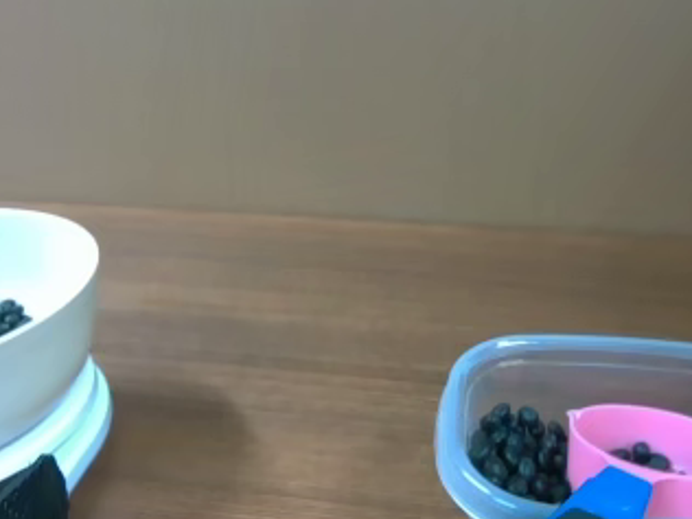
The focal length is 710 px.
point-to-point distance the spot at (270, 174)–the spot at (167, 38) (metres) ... 0.142
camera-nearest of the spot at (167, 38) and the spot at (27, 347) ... spot at (27, 347)
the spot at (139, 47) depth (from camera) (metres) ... 0.614
